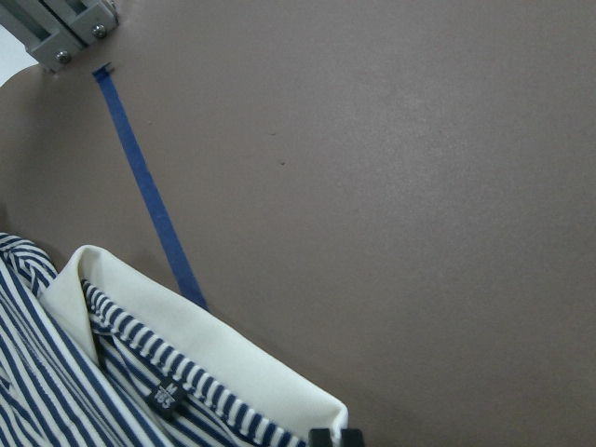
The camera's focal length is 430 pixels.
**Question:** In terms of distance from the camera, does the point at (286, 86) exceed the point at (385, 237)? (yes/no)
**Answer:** Yes

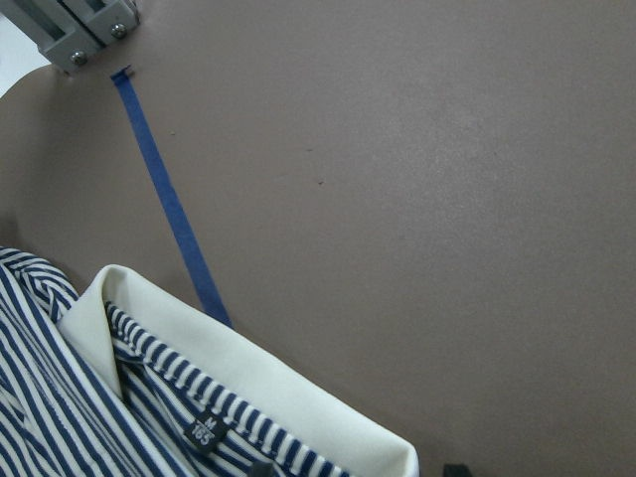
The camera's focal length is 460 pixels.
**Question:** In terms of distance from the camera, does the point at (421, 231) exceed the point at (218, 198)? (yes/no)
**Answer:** No

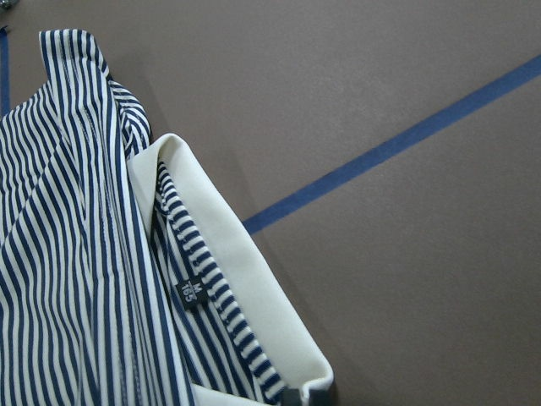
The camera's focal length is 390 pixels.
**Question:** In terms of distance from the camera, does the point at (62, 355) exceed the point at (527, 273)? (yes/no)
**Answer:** Yes

